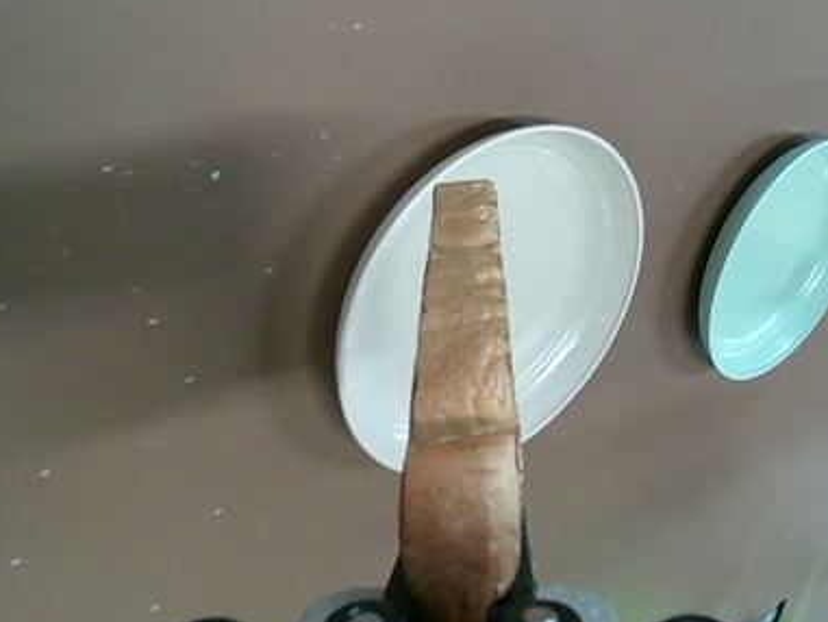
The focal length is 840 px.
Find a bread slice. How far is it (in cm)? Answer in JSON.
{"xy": [459, 496], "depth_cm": 12.1}
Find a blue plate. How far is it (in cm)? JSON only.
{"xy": [787, 242], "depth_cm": 65.2}
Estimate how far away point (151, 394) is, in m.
0.342
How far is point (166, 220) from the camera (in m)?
0.317
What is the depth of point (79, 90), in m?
0.277
